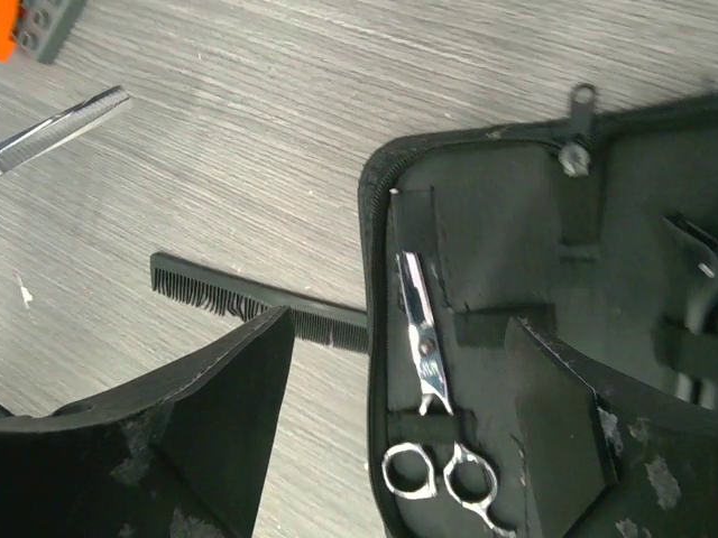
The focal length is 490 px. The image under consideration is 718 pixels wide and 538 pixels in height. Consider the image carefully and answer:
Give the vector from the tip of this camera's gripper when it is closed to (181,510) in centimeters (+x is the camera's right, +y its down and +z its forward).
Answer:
(-4.1, 2.4, -6.4)

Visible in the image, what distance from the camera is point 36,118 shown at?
1.065 ft

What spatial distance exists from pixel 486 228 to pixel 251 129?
133mm

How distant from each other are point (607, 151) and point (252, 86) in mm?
173

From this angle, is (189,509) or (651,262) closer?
(189,509)

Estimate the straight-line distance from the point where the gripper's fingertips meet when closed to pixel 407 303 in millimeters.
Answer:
74

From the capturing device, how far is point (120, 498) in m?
0.068

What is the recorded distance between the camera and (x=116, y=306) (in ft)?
1.050

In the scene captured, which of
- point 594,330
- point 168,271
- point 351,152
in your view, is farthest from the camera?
point 168,271

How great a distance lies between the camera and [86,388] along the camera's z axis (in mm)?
345

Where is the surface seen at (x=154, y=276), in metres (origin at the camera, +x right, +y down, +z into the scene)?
(-0.121, 0.004, 0.300)

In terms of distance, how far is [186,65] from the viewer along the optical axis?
0.880 ft

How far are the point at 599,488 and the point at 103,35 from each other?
0.330 metres

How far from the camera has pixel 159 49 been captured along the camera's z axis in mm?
274

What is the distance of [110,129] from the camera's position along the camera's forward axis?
0.299 m

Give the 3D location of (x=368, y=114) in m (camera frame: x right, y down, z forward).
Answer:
(0.005, -0.072, 0.228)

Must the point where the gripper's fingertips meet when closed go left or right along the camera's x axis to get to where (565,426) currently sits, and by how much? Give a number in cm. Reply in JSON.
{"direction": "right", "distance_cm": 3.0}

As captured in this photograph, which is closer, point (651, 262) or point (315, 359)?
point (651, 262)

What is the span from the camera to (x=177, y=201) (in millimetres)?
285

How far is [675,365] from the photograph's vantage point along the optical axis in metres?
0.157

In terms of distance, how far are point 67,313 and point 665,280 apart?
0.353 m

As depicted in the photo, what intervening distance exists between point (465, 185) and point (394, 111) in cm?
4.9

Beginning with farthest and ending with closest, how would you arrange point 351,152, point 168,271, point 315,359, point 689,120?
point 168,271 > point 315,359 > point 351,152 > point 689,120

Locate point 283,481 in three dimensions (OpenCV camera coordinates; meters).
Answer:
(-0.043, 0.123, 0.284)

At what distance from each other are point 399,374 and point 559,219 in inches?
4.03

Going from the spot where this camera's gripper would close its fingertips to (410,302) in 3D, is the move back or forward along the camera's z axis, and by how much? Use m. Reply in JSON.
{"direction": "forward", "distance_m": 0.073}

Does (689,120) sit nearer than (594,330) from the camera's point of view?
Yes
